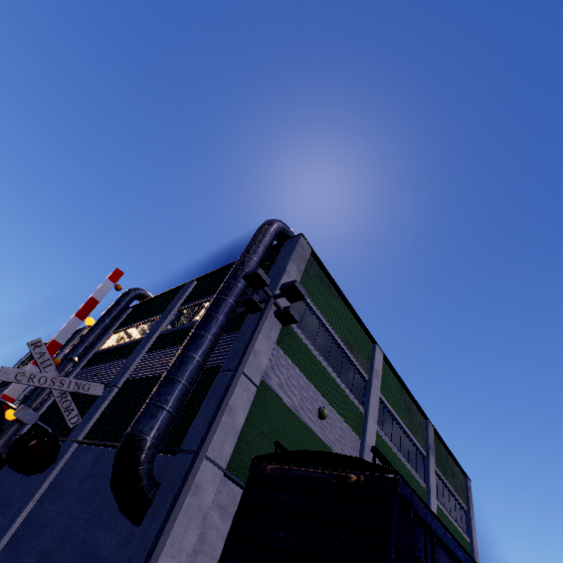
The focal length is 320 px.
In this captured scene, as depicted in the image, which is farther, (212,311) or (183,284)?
(183,284)

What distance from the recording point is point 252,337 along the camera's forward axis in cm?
931

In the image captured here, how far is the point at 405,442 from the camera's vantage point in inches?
733

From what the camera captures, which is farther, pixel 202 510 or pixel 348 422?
pixel 348 422

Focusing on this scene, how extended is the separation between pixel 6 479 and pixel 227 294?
45.0ft

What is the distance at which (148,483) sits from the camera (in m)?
7.58

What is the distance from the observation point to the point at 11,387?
5.93m

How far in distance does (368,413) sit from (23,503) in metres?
14.1

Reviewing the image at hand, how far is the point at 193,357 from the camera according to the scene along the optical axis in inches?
376

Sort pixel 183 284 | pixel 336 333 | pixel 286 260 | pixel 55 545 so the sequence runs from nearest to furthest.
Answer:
1. pixel 55 545
2. pixel 286 260
3. pixel 336 333
4. pixel 183 284

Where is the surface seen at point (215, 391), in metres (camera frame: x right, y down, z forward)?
(-1.99, 3.32, 9.46)

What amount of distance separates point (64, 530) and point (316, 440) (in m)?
8.28

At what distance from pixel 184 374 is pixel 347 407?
8326mm

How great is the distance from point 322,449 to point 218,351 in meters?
5.45

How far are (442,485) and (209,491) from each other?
2010cm

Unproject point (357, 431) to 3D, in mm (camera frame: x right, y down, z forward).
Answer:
(3405, 6797, 14518)

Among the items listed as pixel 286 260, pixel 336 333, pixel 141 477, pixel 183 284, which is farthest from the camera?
pixel 183 284

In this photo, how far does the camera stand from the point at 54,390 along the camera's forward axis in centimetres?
637

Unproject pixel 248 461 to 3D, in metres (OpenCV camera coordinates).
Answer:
(-0.98, 5.25, 9.22)

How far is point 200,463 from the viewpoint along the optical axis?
273 inches

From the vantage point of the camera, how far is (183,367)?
30.3 ft

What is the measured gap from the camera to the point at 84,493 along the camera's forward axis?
975 cm

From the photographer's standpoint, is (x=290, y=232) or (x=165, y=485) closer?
(x=165, y=485)
